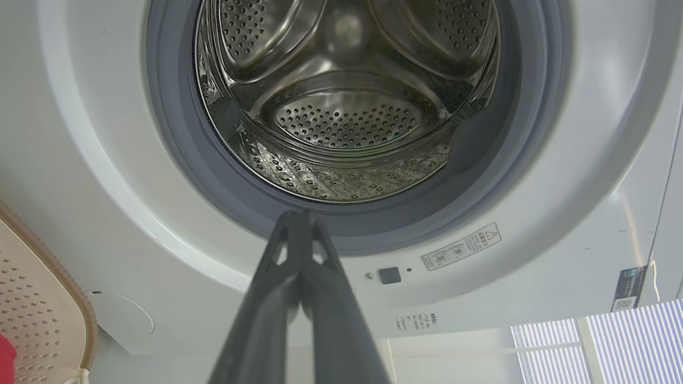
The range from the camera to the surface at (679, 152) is 28.8 centimeters.
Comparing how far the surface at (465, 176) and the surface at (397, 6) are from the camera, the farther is the surface at (397, 6).
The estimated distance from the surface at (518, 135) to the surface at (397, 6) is 38.9 centimeters.
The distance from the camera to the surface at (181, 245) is 38.6 centimeters.
